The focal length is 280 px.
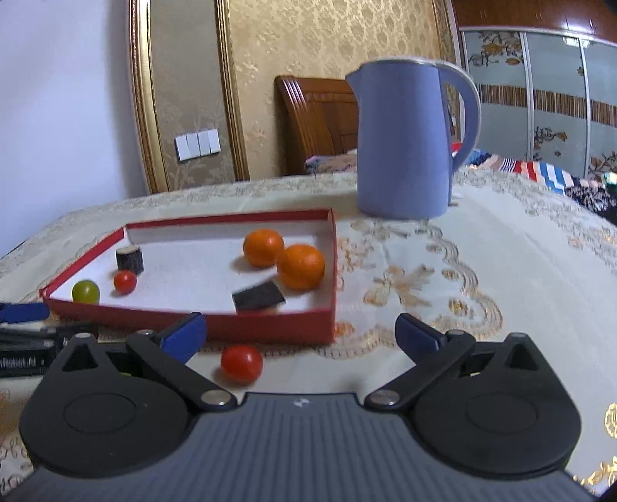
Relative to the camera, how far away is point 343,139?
1357mm

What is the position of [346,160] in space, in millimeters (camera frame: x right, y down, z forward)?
(196, -349, 1165)

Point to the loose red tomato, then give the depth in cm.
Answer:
[242,364], 16.4 cm

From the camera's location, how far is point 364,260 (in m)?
0.30

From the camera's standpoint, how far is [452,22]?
212.1 centimetres

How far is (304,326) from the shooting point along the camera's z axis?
185mm

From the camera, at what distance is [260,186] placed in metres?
0.63

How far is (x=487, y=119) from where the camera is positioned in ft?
8.66

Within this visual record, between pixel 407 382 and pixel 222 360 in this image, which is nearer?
pixel 407 382

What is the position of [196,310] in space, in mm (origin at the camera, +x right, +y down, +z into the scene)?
(-93, 60, 243)

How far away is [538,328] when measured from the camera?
164 millimetres

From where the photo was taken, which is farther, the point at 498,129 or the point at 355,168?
the point at 498,129

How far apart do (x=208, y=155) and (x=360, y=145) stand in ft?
2.59

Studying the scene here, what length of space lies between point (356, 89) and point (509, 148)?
3296 mm

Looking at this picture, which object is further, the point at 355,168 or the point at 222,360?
the point at 355,168

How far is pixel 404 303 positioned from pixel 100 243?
0.39 m

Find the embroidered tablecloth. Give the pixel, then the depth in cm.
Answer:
(482, 270), 24.8 cm

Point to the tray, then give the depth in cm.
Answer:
[270,328], 18.8 cm

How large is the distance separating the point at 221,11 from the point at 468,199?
44.35 inches

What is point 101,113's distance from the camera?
0.78 meters
